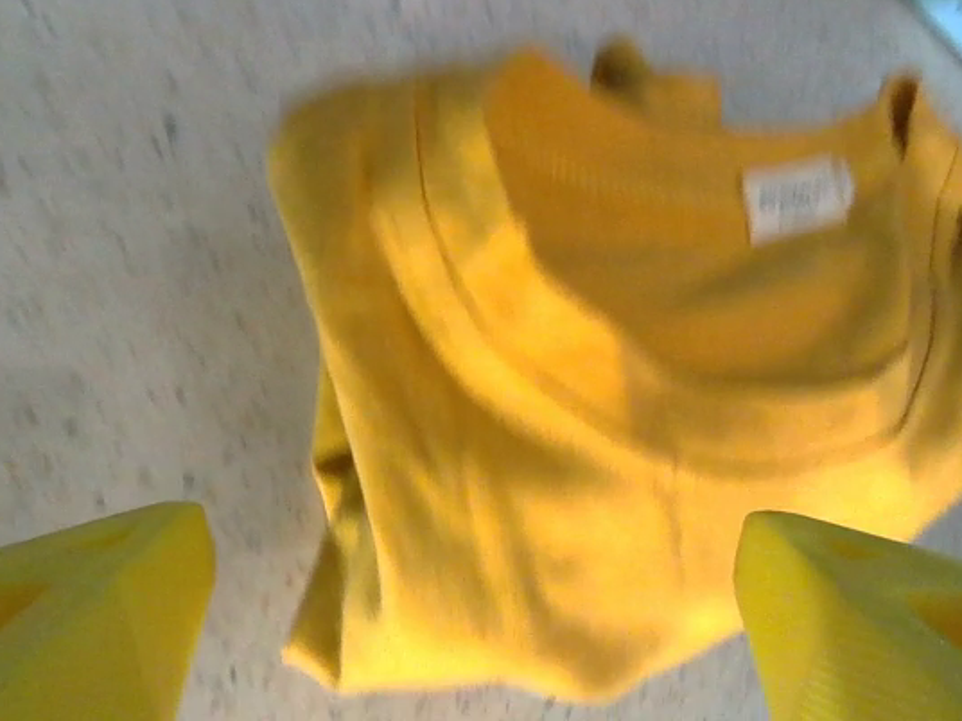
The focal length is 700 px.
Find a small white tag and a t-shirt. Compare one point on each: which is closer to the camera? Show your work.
Small white tag: pixel (804, 196), depth ≈ 19.4 cm
T-shirt: pixel (629, 255), depth ≈ 15.4 cm
Compare the depths: 15.4 < 19.4
Answer: t-shirt
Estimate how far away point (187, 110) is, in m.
0.18
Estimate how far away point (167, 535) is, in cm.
8.2
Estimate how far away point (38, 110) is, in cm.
16.5
